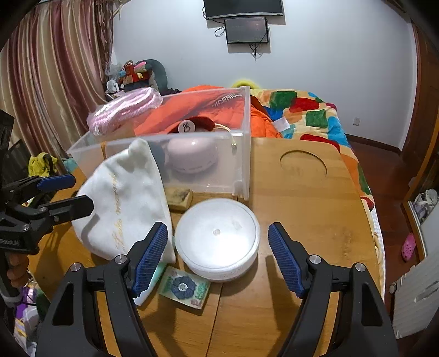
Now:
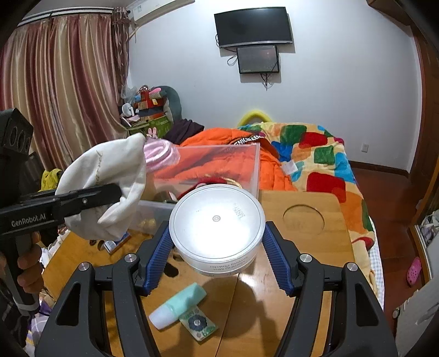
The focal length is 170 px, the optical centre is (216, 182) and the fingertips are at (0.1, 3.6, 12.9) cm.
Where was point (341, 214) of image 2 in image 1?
[343, 163]
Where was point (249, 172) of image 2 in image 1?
[239, 121]
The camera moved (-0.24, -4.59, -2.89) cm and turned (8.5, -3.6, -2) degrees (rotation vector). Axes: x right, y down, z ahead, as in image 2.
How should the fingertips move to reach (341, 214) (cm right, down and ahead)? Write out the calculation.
In image 1: (343, 163)
Lens distortion: too large to triangulate
Depth by eye ≈ 22.1 cm
Right of the camera ≈ 20.7 cm
Down from the camera ≈ 5.3 cm
Offset = (right, down, depth) - fingertips = (20.7, 5.3, 22.1) - (0.1, 3.6, 12.9) = (20.6, 1.7, 9.2) cm
If I closed now, would that point be between the fingertips? no
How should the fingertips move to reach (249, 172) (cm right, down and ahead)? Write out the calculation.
In image 1: (239, 121)
Lens distortion: too large to triangulate
Depth by eye ≈ 30.6 cm
Right of the camera ≈ 6.2 cm
Down from the camera ≈ -1.8 cm
Offset = (right, down, depth) - fingertips = (6.2, -1.8, 30.6) - (0.1, 3.6, 12.9) = (6.1, -5.4, 17.7) cm
If I closed now, would that point be between the fingertips? no
